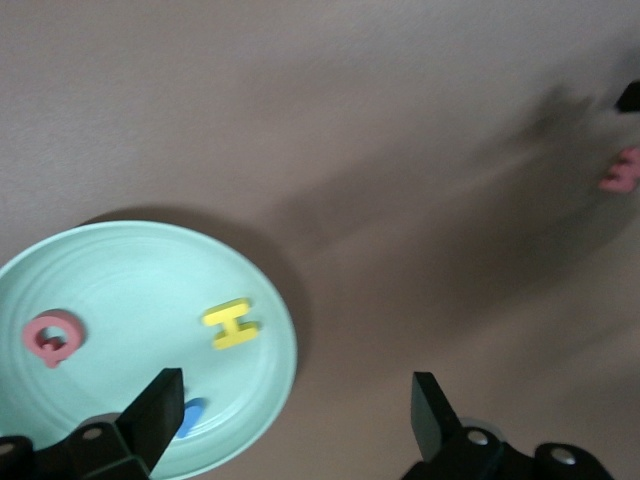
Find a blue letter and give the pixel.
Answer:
(189, 415)

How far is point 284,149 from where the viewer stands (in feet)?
0.826

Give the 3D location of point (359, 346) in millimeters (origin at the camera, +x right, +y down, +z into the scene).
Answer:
(29, 82, 312)

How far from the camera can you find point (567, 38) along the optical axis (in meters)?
0.268

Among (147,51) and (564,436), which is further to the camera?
(564,436)

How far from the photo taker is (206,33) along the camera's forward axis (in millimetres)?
222

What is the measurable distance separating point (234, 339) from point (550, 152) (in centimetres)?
27.4

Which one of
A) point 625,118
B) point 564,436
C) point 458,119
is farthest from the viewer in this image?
point 564,436

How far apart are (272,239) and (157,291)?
84 mm

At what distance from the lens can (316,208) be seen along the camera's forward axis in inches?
10.58

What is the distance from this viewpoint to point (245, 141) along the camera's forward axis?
24.5cm

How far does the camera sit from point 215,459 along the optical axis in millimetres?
288

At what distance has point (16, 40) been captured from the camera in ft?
0.675

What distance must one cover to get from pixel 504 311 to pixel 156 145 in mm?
300

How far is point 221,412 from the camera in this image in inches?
11.63

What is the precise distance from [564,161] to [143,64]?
303 mm

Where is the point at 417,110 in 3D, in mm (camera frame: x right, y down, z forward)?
(64, -91, 262)

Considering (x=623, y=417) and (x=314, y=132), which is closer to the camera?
(x=314, y=132)
